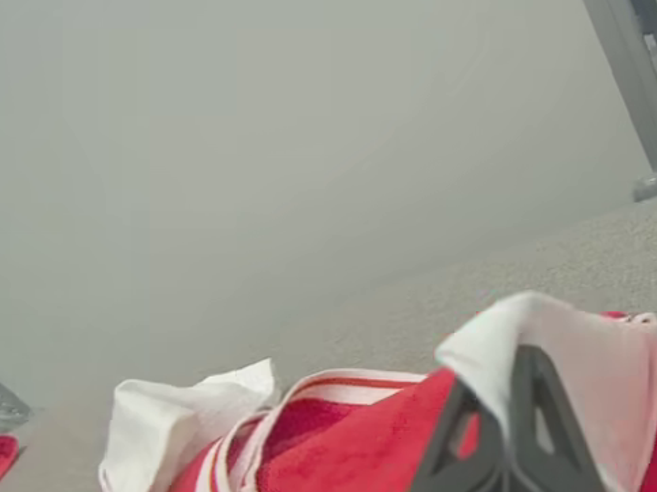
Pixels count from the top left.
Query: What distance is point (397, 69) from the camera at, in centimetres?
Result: It's about 62.7 centimetres away.
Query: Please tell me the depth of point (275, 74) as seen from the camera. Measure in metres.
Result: The depth is 0.673 metres.
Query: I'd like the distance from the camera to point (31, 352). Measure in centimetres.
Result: I'd estimate 103.1 centimetres.
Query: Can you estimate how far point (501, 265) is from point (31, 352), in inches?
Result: I get 33.0 inches.
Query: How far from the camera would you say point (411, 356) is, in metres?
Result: The camera is 0.326 metres from point (411, 356).
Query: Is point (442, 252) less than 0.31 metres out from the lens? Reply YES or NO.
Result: NO
